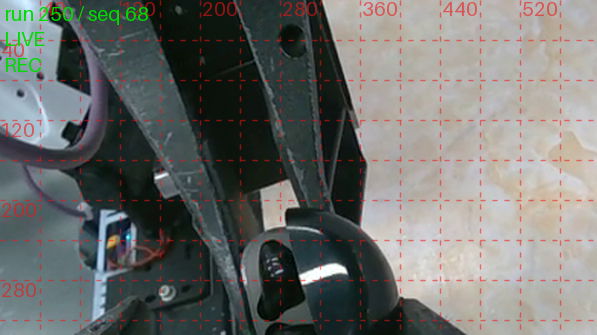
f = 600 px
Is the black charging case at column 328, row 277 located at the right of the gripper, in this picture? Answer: Yes.
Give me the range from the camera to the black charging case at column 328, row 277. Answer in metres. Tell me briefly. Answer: About 0.137 metres.
